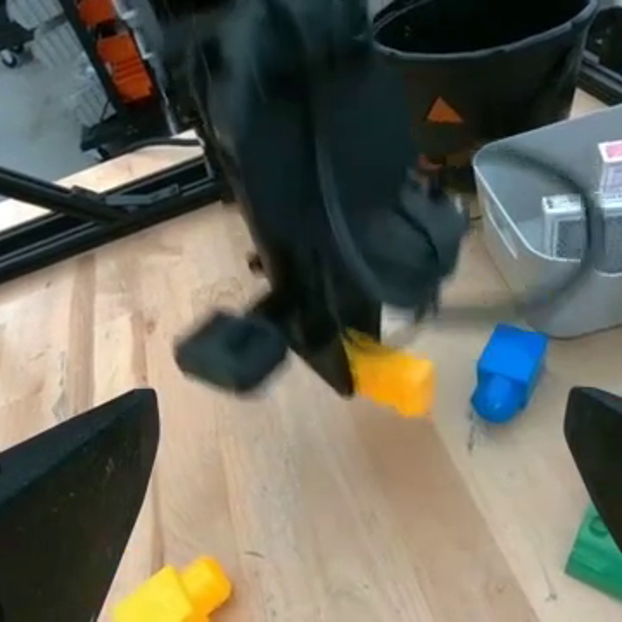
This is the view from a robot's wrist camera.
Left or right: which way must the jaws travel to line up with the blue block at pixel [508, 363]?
right

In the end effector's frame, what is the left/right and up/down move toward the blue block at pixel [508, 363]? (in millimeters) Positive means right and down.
+112, +90

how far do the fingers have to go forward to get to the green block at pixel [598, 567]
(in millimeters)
113

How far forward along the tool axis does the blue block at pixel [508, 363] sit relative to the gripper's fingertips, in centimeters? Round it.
21

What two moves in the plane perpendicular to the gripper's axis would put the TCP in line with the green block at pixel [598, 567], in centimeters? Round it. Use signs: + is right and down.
+13, +15

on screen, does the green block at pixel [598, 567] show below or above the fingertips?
below

